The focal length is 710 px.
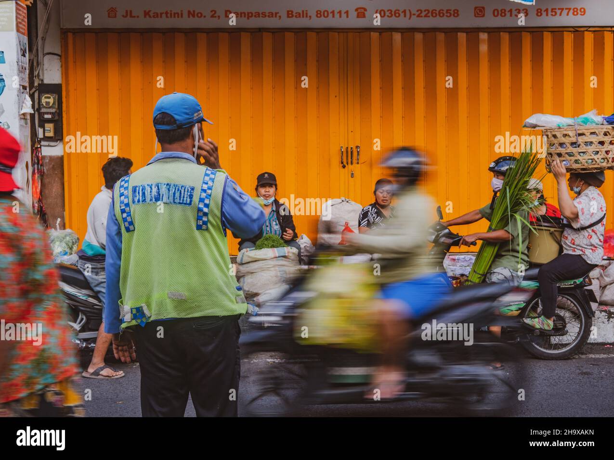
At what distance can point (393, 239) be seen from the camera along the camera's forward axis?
4.11 meters

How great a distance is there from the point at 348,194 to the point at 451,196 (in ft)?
4.14

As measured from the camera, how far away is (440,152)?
857cm

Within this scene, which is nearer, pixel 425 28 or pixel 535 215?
pixel 535 215

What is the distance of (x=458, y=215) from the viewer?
28.2 feet

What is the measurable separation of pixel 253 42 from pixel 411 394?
5.57 m

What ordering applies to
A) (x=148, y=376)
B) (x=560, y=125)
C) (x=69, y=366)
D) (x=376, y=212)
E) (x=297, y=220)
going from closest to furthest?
(x=69, y=366), (x=148, y=376), (x=560, y=125), (x=376, y=212), (x=297, y=220)

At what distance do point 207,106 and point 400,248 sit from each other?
16.3ft

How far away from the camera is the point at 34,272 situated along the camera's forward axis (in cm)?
258

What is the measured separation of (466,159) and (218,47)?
3.27 m

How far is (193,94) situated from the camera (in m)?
8.47

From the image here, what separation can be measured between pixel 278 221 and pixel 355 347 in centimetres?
405

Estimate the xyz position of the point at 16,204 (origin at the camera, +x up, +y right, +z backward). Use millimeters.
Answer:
(94, -1082, -2632)

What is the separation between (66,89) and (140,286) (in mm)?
6019

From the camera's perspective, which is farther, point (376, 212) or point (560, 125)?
point (376, 212)

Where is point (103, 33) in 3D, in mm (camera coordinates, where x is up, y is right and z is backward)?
(2332, -2420, -8393)

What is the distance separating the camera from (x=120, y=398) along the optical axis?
548cm

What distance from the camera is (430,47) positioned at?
8.49 m

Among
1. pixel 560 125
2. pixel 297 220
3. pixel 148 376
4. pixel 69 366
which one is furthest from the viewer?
pixel 297 220

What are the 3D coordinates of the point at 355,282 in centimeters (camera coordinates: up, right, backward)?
(-29, 27, -394)

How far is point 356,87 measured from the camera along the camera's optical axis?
8517 mm

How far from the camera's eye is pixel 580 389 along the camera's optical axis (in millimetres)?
5677

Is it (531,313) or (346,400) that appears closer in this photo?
(346,400)
